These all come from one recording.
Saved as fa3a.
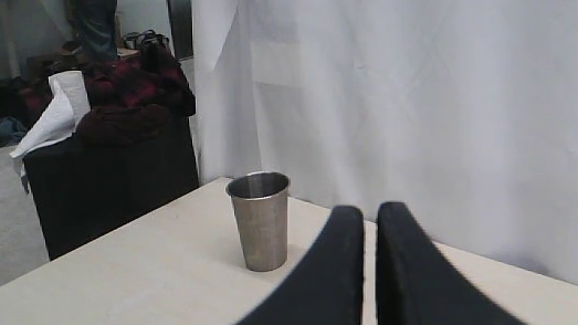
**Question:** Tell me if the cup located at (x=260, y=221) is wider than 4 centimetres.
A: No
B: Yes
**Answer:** B

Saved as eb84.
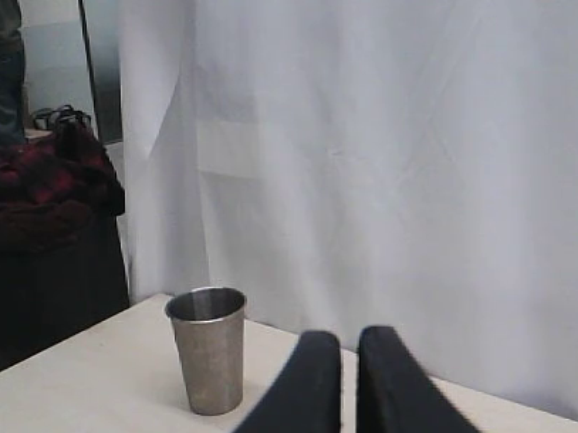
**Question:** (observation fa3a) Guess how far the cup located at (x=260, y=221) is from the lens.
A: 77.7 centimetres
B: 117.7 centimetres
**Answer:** A

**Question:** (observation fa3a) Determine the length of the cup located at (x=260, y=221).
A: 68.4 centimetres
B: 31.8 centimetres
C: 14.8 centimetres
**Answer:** C

